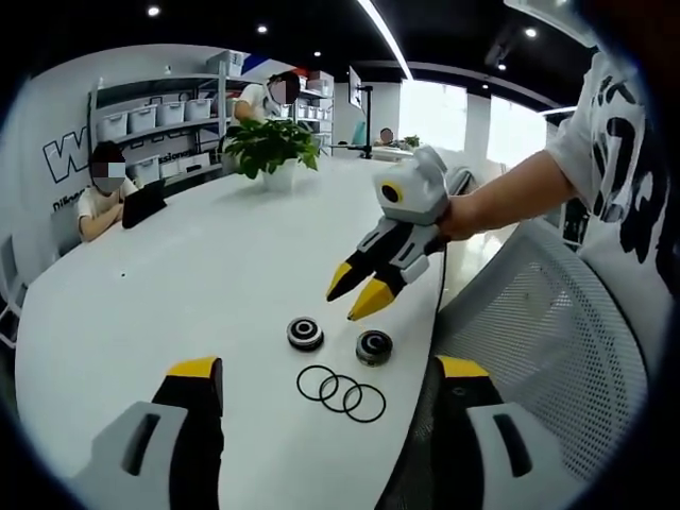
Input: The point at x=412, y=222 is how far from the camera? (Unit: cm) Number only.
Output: 25.1
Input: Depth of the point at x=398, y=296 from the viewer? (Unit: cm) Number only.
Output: 33.5
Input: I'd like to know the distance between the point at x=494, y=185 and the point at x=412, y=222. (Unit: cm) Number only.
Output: 13.1
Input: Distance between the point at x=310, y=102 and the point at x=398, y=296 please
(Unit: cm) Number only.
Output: 463.2
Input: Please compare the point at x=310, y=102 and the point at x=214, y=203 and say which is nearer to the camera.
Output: point at x=214, y=203
